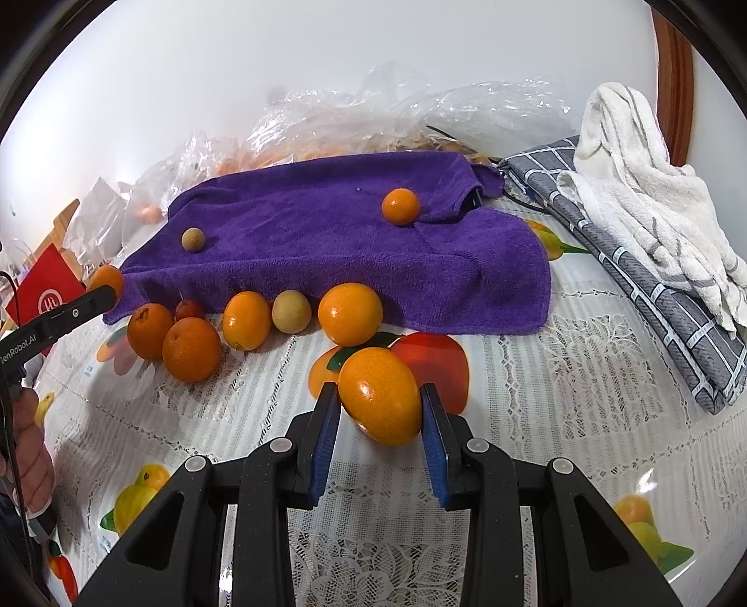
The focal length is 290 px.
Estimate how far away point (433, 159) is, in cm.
27.6
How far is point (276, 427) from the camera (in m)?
0.129
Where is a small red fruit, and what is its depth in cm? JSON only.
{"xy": [187, 308], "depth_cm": 17.3}
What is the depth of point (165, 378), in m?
0.155
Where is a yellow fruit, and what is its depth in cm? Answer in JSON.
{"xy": [377, 386], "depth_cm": 10.4}
